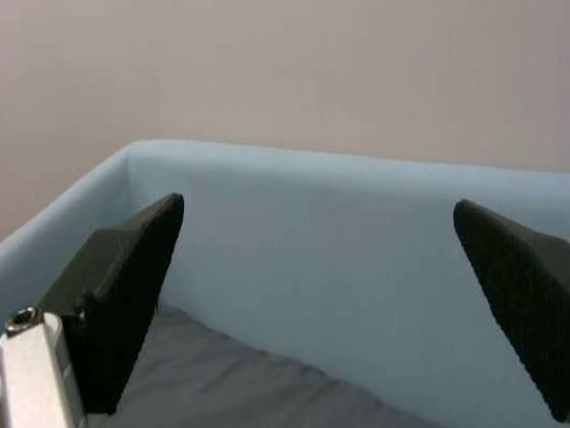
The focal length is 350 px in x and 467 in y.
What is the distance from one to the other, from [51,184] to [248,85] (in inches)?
40.20

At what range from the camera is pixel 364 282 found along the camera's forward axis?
73.3cm

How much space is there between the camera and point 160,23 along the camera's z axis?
3.184 feet

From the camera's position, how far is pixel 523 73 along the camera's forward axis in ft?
1.956

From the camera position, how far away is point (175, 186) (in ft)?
3.090

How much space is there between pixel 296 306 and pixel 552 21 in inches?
25.53

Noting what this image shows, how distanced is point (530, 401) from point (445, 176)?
1.111 ft

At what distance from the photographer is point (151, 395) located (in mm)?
778

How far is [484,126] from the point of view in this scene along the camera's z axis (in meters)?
0.639

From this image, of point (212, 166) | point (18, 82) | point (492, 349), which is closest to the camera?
point (492, 349)

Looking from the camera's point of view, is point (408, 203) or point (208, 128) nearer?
point (408, 203)

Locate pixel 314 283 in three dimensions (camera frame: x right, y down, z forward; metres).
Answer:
(0.068, 0.120, 0.796)

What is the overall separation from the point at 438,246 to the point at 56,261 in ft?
2.896

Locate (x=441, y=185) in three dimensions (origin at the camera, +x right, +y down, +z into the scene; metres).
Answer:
(0.290, -0.039, 0.629)

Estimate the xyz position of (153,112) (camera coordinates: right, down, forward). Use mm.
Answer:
(-403, -234, 1059)

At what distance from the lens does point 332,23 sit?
74.5 centimetres

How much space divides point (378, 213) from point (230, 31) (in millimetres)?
508

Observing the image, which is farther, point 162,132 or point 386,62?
point 162,132

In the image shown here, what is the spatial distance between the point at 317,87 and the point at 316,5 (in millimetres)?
132

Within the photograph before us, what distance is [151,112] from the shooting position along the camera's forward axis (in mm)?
1064

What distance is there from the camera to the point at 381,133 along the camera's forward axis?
74.0 centimetres

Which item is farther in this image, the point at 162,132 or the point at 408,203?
the point at 162,132

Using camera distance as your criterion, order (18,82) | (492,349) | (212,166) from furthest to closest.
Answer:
1. (18,82)
2. (212,166)
3. (492,349)
